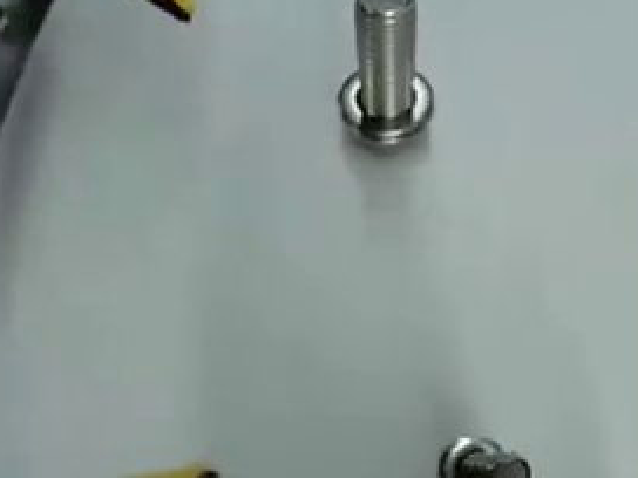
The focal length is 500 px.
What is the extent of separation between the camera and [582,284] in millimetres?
159

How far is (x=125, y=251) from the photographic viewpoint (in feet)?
0.63

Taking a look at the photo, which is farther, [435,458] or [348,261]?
[348,261]

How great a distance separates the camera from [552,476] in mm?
134

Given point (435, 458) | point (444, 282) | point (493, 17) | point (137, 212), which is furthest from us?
point (493, 17)

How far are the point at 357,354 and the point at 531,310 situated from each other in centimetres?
6.1

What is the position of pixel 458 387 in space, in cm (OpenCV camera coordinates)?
(4.4, 4.8, 15.2)

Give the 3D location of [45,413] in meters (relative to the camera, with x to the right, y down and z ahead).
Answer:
(-0.112, 0.066, 0.169)

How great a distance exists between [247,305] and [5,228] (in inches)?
5.41

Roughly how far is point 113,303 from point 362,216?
102mm

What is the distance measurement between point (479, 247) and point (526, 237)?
0.060 feet

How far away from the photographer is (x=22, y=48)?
27.4cm

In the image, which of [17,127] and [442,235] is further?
[17,127]

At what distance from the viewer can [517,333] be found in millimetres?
156

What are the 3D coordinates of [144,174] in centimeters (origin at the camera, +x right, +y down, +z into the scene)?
(-7.6, -2.8, 20.7)

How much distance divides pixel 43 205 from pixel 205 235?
92mm

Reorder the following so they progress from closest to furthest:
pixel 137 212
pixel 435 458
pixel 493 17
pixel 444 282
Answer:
1. pixel 435 458
2. pixel 444 282
3. pixel 137 212
4. pixel 493 17

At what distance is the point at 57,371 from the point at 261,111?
0.14 meters

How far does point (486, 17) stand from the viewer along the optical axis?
8.70 inches

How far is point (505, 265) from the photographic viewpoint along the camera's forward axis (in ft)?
0.55

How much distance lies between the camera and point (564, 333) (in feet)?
0.50

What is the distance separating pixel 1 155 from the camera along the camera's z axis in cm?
23.2

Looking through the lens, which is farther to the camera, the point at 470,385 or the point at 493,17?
the point at 493,17
